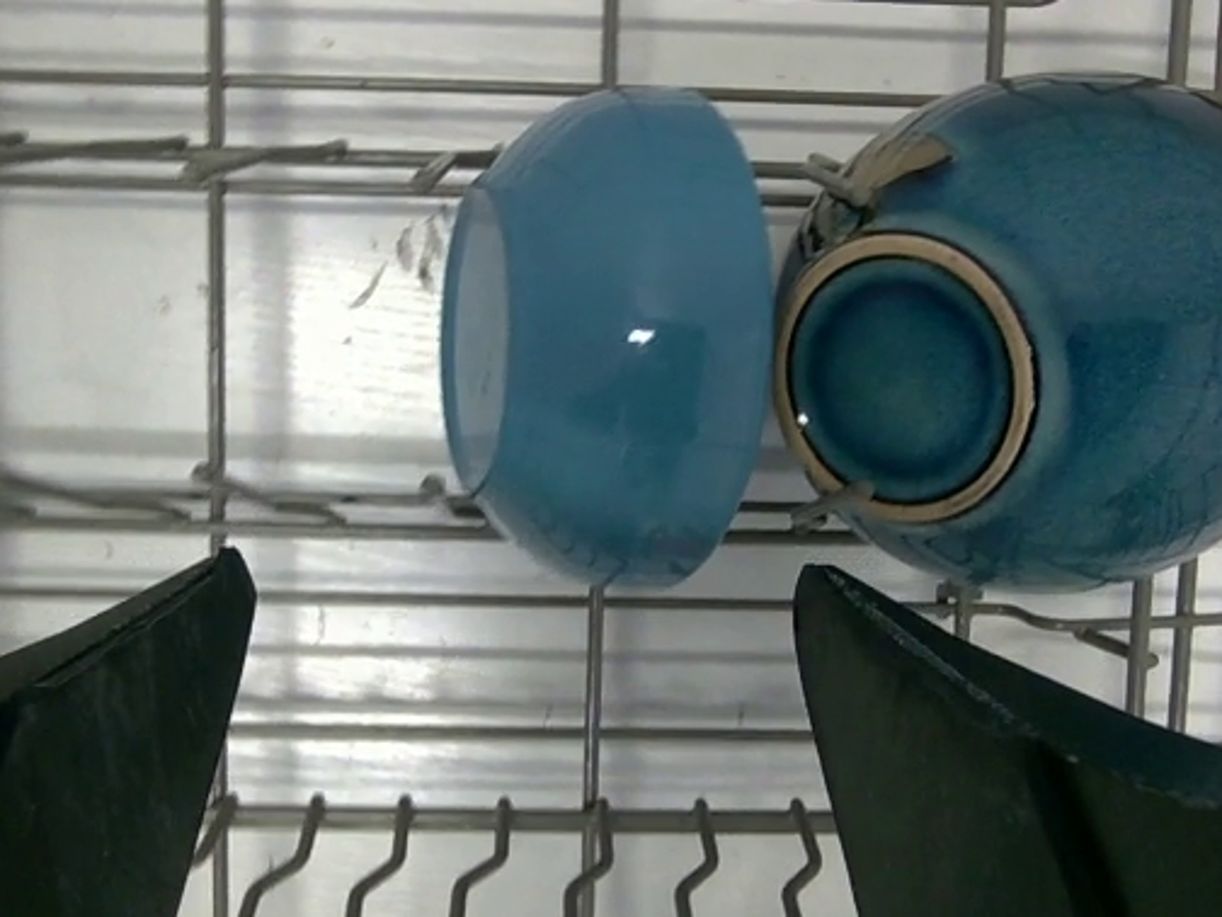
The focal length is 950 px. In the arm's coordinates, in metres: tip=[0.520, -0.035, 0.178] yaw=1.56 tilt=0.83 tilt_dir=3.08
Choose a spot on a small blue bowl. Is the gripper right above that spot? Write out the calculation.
Small blue bowl: at (607, 277)
Where the gripper would land: (521, 532)
Offset right in the picture ≈ 0.015 m
Offset up in the picture ≈ 0.052 m
Picture right, in the arm's axes = (cos(yaw), sin(yaw)) = (cos(1.56), sin(1.56)) = (0.011, 1.000)
Picture up, in the arm's axes = (-sin(yaw), cos(yaw)) = (-1.000, 0.011)
Move = offset right * picture right + offset up * picture up = 0.015 * (0.011, 1.000) + 0.052 * (-1.000, 0.011) = (-0.052, 0.016) m
Target = tip + move = (0.520, -0.035) + (-0.052, 0.016) = (0.468, -0.019) m
Length of the move = sqrt((-0.052)^2 + 0.016^2) = 0.054 m
Lined up (within 0.02 m)? 0.054 >= 0.02, so no
